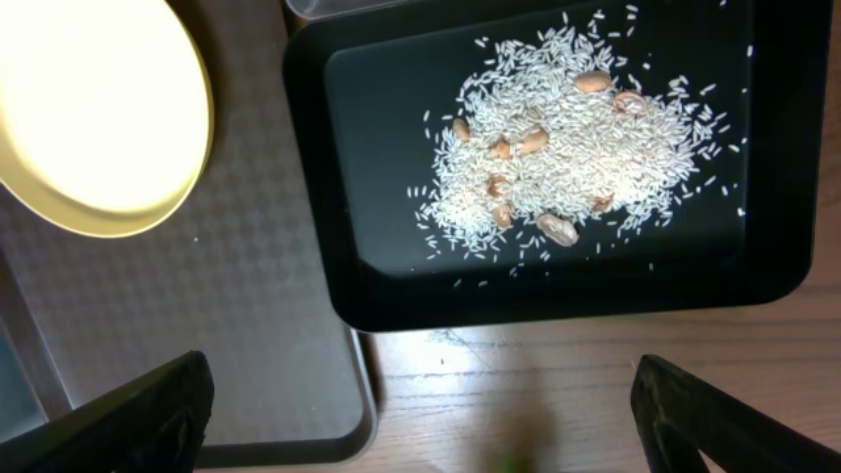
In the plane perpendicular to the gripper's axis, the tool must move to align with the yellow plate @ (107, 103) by 21.9 centimeters to the left and 3.2 centimeters up.
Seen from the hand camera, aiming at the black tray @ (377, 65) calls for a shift up.
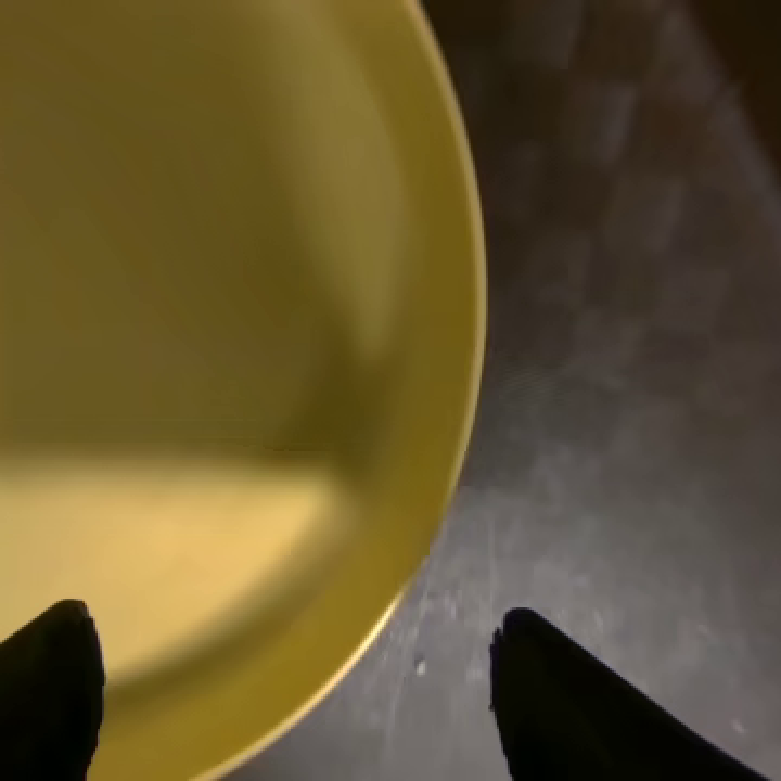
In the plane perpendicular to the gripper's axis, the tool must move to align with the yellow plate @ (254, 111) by 0.6 centimeters to the left and 6.2 centimeters up.
